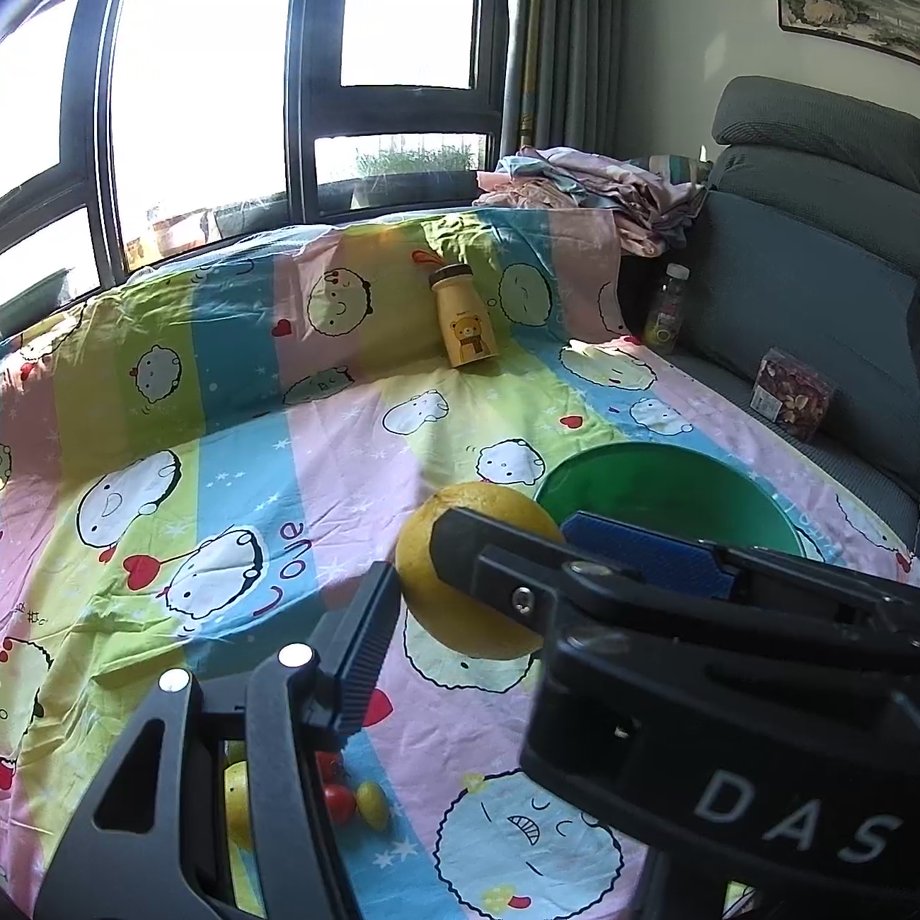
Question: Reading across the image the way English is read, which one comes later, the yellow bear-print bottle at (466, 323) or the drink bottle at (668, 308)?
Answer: the drink bottle

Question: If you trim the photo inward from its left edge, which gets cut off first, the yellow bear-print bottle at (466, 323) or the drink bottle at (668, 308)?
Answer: the yellow bear-print bottle

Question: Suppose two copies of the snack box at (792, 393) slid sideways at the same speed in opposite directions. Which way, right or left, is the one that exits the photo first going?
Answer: right

